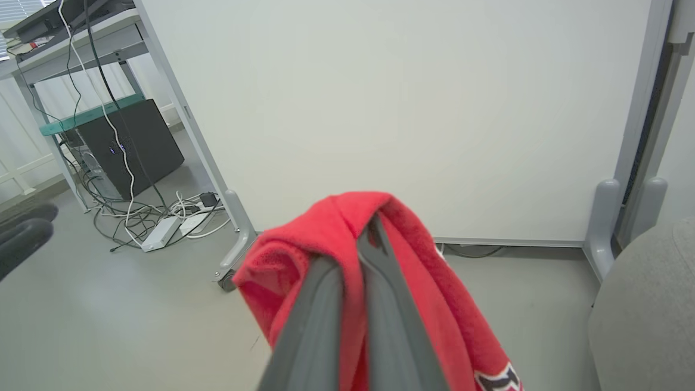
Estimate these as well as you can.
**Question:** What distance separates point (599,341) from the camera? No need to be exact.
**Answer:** That's 0.38 m.

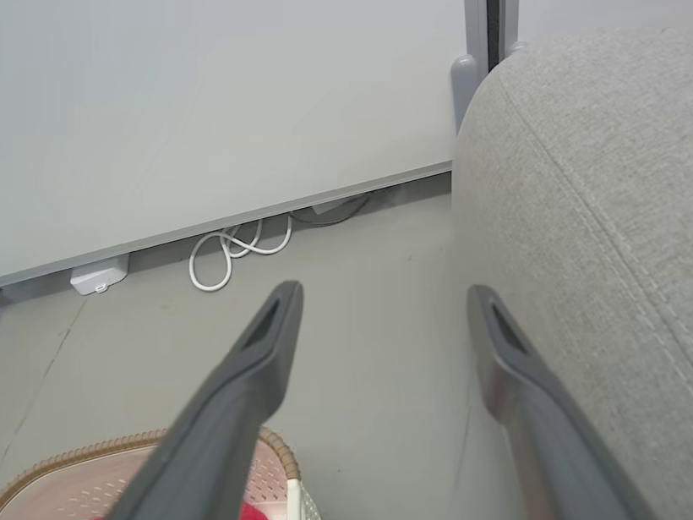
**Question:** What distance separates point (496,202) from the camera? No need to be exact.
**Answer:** That's 0.25 m.

